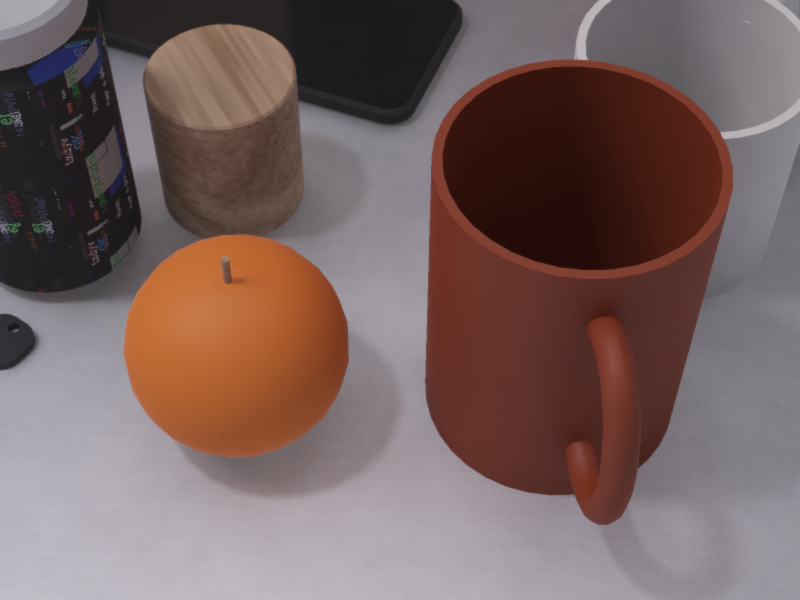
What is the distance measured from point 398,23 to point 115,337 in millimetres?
183

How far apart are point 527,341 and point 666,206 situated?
78mm

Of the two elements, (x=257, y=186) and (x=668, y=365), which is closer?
(x=668, y=365)

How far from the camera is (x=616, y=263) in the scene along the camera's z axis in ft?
1.59

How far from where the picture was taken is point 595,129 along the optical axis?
44.3 centimetres

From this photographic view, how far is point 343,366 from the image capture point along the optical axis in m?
0.45

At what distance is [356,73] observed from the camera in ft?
1.87

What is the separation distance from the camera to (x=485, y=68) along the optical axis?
0.58 metres

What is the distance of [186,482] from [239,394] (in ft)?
0.18

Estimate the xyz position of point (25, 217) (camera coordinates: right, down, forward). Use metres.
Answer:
(-0.123, -0.027, 0.473)

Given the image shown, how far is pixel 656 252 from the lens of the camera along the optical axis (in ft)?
1.52

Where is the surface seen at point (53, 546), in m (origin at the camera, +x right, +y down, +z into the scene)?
(-0.108, 0.077, 0.450)

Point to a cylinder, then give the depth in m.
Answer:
(226, 130), 0.481 m

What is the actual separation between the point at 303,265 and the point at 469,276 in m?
0.07

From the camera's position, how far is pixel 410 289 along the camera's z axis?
20.20 inches

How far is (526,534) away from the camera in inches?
17.82

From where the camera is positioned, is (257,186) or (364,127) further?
(364,127)

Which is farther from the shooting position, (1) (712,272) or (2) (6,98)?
(1) (712,272)
